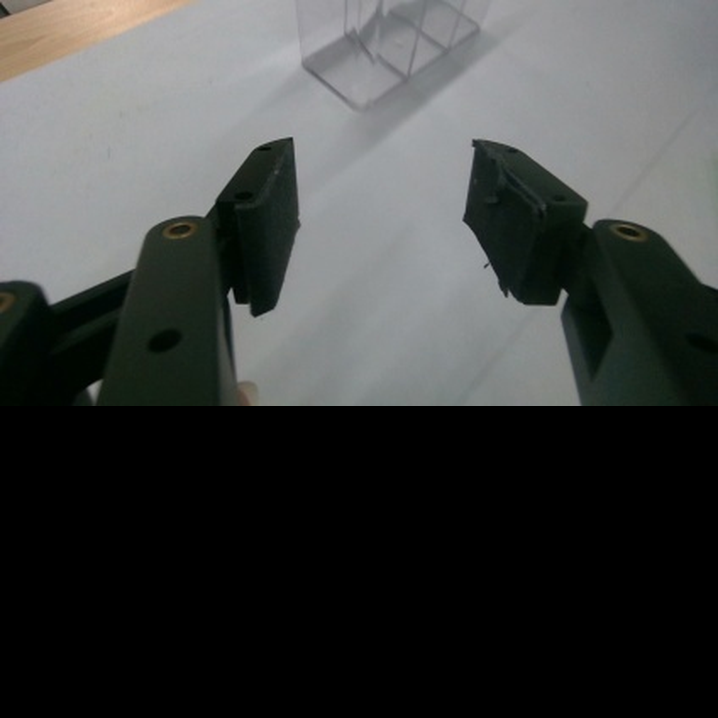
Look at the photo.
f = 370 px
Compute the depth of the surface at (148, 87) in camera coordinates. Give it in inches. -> About 9.0 inches.
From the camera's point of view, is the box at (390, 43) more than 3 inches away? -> Yep.
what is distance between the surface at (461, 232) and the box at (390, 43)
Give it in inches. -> About 4.4 inches, straight-line.
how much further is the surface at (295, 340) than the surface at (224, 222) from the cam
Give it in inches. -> The surface at (295, 340) is farther by 3.1 inches.
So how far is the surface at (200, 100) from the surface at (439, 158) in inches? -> roughly 5.9 inches
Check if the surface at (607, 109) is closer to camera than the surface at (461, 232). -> Nope.
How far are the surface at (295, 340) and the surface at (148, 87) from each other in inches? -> It comes to 7.1 inches.
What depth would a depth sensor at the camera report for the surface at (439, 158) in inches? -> It's about 8.3 inches away.
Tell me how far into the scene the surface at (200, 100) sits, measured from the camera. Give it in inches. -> Somewhere near 8.8 inches.
